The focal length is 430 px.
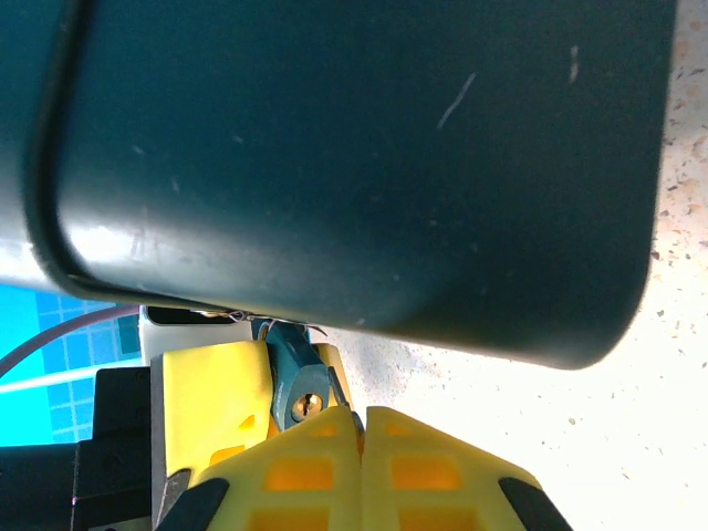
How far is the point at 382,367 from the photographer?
0.37 m

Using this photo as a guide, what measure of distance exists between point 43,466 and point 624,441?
0.25 meters

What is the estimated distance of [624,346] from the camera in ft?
0.44

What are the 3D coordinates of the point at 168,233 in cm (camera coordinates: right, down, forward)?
(-2.6, -0.5, 5.9)

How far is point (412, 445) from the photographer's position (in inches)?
2.89

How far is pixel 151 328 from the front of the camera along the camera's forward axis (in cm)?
18.9

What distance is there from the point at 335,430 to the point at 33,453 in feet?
0.69

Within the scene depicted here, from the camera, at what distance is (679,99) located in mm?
109

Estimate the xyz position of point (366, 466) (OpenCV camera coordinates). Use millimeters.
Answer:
(2, 30, 67)

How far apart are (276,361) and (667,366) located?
11.2cm

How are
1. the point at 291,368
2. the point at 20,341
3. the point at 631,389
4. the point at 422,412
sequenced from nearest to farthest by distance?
the point at 291,368 < the point at 631,389 < the point at 422,412 < the point at 20,341

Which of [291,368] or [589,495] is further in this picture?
[589,495]

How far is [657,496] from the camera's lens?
0.430 ft

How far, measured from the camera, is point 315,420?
0.272 ft

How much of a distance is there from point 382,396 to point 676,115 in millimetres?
315

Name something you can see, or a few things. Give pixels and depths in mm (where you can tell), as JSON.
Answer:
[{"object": "teal padlock", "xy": [290, 358]}, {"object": "thin dark key", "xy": [341, 396], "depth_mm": 132}]

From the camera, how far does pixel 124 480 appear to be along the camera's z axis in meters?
0.15

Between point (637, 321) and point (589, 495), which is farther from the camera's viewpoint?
point (589, 495)
